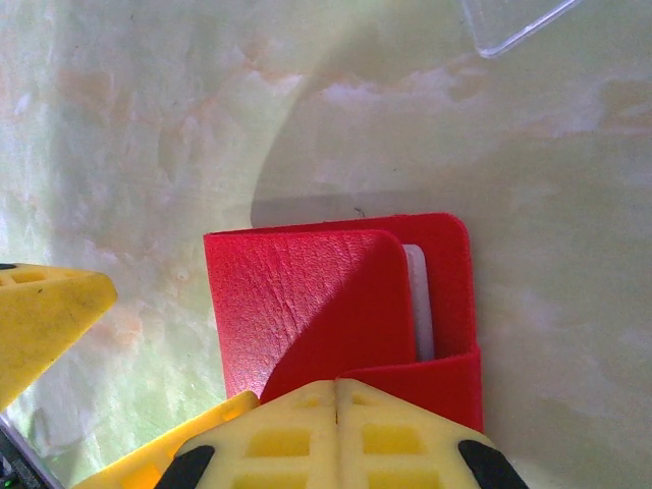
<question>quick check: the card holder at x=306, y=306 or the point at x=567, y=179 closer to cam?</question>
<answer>Of the card holder at x=306, y=306 and the point at x=567, y=179, the shallower in depth is the point at x=567, y=179.</answer>
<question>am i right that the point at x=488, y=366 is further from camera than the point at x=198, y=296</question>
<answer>No.</answer>
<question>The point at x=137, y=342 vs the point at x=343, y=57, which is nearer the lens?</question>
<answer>Comparing the point at x=137, y=342 and the point at x=343, y=57, the smaller distance from the camera belongs to the point at x=343, y=57.</answer>
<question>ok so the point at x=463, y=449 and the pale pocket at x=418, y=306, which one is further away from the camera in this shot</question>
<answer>Of the two, the point at x=463, y=449 and the pale pocket at x=418, y=306, the farther is the pale pocket at x=418, y=306.</answer>
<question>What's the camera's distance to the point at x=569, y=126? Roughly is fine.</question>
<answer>The depth of the point at x=569, y=126 is 7cm.</answer>
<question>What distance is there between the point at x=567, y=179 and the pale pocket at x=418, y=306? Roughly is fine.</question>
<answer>The pale pocket at x=418, y=306 lies at a distance from the point at x=567, y=179 of about 4cm.</answer>
